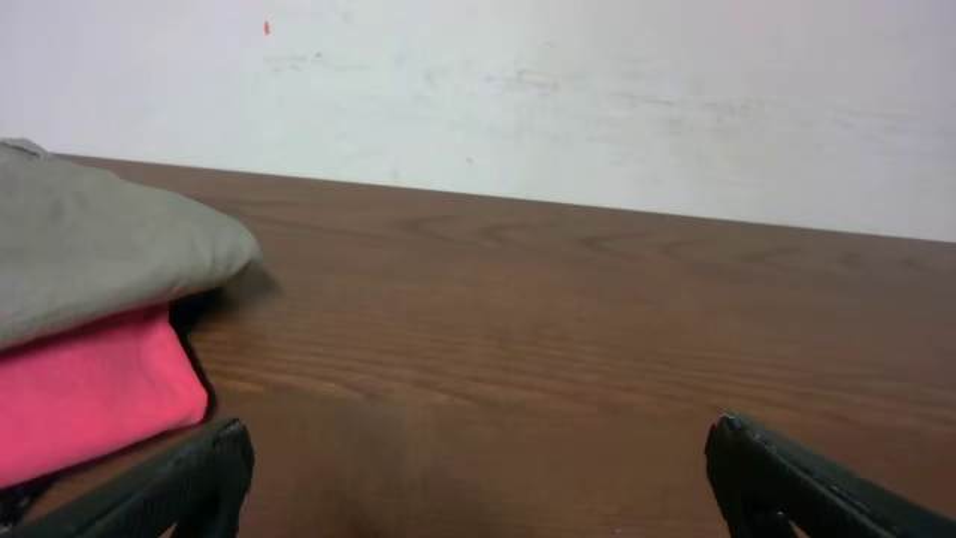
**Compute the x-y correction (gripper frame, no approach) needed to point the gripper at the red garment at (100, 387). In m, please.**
left: 0.201, down: 0.095

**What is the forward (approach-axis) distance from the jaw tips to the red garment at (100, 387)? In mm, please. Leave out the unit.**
129

